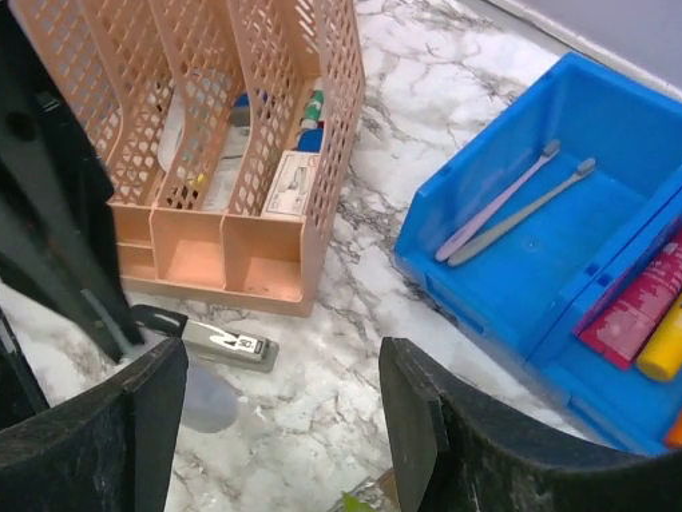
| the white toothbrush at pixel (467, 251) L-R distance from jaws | right: 17.0 cm |
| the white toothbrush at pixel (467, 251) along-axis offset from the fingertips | 27.0 cm |
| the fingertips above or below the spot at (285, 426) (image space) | above |
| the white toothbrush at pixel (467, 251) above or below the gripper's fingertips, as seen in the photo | above |
